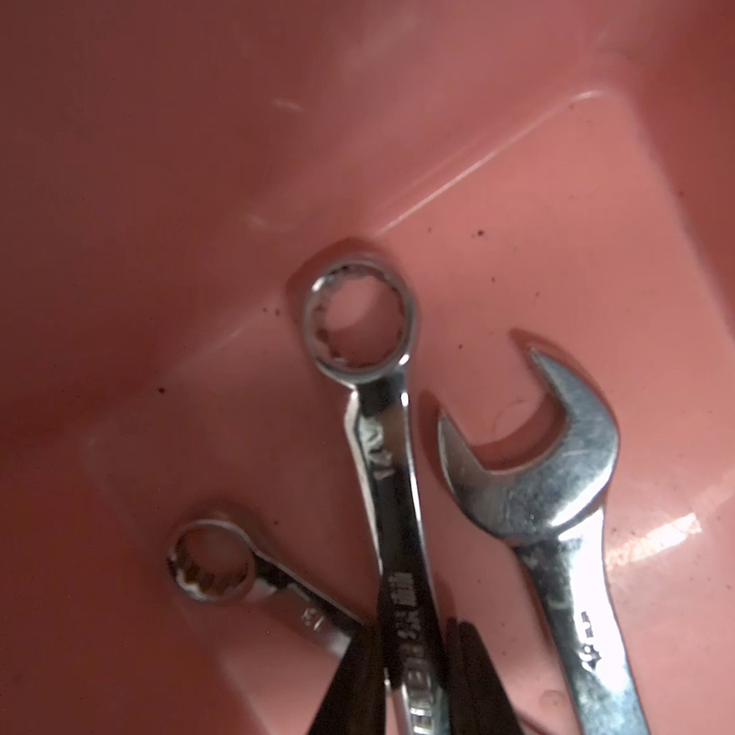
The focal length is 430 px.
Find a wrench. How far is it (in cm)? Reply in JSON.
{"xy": [379, 423], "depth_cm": 8.4}
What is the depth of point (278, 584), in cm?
9.2
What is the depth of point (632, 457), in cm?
8.4
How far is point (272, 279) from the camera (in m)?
0.08
